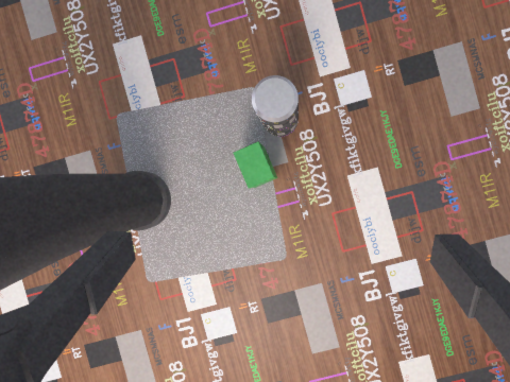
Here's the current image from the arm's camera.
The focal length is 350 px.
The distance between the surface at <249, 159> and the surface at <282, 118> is 80 mm.
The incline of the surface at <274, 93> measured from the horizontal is 0°.
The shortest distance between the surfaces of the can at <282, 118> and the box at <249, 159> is 22 mm.
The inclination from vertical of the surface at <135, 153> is 90°.
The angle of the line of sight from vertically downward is 7°.
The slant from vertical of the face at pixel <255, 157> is 90°.
